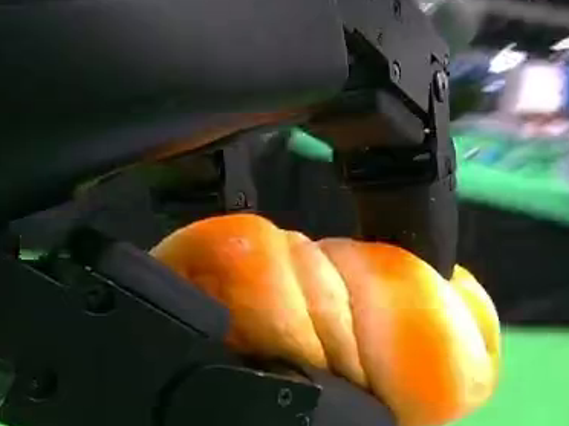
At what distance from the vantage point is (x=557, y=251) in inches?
31.04

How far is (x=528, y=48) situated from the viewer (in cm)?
472.5

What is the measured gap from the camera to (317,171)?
32.28 inches

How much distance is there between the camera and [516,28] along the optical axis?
4701mm

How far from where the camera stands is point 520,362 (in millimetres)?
410

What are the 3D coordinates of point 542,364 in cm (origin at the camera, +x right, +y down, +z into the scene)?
(18.6, 11.0, 41.0)

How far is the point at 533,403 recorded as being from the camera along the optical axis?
1.153 ft

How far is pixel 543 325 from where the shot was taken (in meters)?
0.81

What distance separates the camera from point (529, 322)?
0.81 metres

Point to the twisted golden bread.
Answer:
(354,321)
